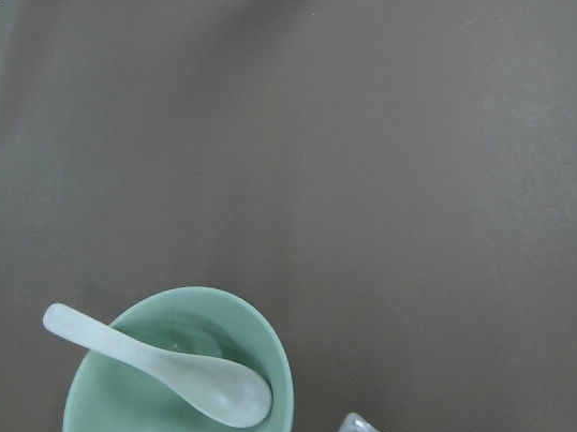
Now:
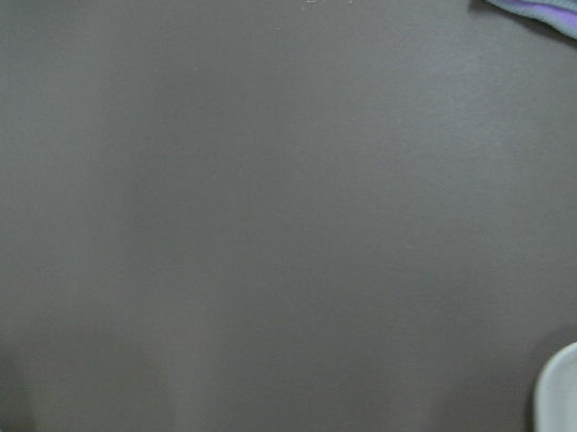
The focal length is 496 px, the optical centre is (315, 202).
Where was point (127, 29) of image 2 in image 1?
[318, 53]
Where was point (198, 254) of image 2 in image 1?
[403, 208]
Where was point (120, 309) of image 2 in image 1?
[341, 254]
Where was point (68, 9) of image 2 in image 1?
[268, 44]
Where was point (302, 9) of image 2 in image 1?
[462, 29]
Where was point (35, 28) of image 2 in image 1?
[244, 58]
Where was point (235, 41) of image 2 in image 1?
[409, 54]
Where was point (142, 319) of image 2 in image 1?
[361, 261]
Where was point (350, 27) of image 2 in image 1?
[504, 38]
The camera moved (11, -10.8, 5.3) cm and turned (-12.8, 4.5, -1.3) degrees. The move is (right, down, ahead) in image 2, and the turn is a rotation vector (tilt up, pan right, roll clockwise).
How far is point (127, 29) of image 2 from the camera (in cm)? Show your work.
In image 1: (318, 53)
Lens distortion: small
With the camera's turn undone = (318, 53) rotated by (12.8, -4.5, 1.3) degrees = (282, -80)
Disparity in x = 282 − 127 = 155 px
Pixels from centre = 282 − 315 = -33 px
Depth = (focal length × move right − pixels from centre × move ahead) ÷ disparity = (496 × 11 − (-33) × 5.3) ÷ 155 = (5456 − (-174.9)) ÷ 155 = 5630.9 ÷ 155 = 36.3 cm
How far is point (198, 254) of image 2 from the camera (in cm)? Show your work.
In image 1: (403, 208)
Lens distortion: small
With the camera's turn undone = (403, 208) rotated by (12.8, -4.5, 1.3) degrees = (366, 98)
Disparity in x = 366 − 198 = 168 px
Pixels from centre = 366 − 315 = 51 px
Depth = (focal length × move right − pixels from centre × move ahead) ÷ disparity = (496 × 11 − 51 × 5.3) ÷ 168 = (5456 − 270.3) ÷ 168 = 5185.7 ÷ 168 = 30.9 cm
